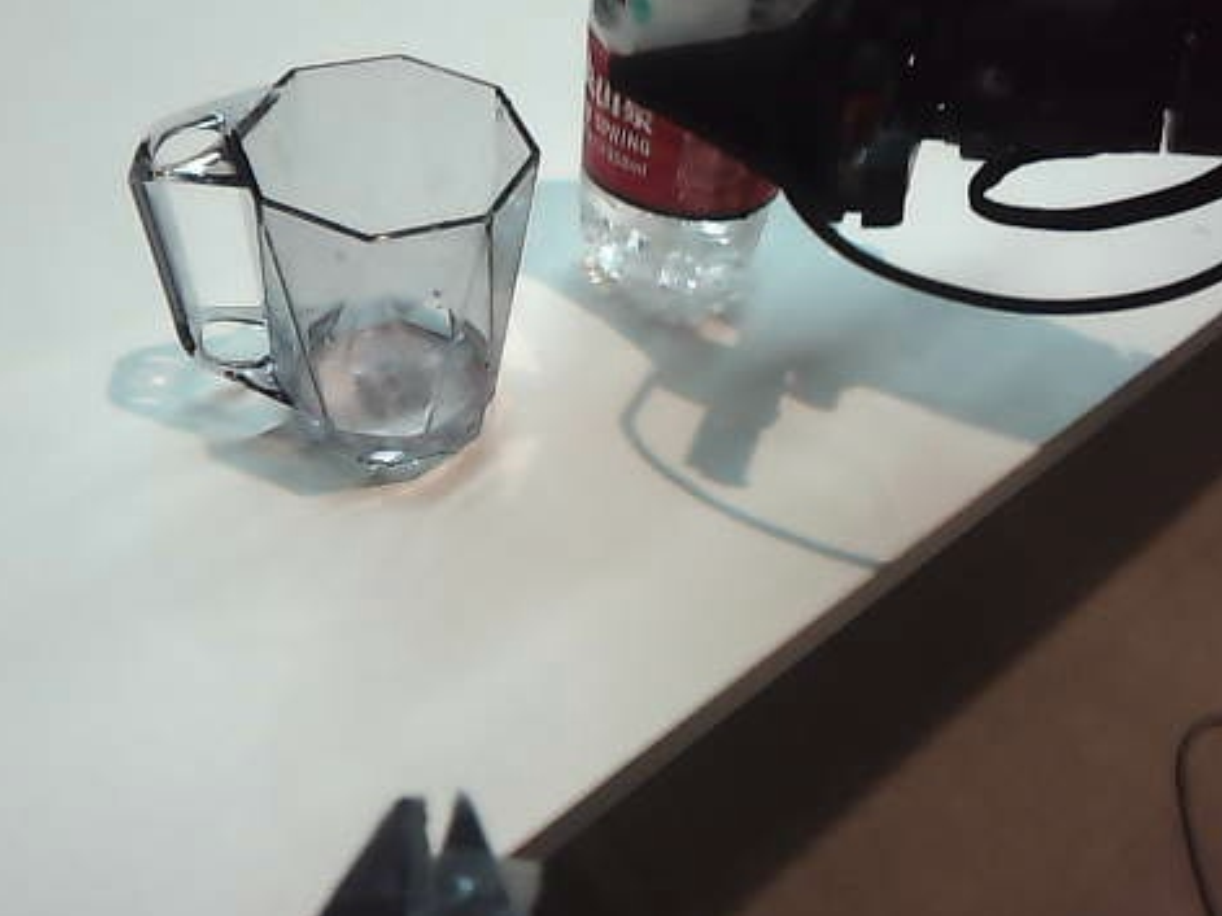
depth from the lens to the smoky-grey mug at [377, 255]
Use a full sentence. From where the picture was taken, the smoky-grey mug at [377, 255] is about 293 millimetres away.
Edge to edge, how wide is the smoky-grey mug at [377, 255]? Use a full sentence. Edge to edge, the smoky-grey mug at [377, 255] spans 106 millimetres.
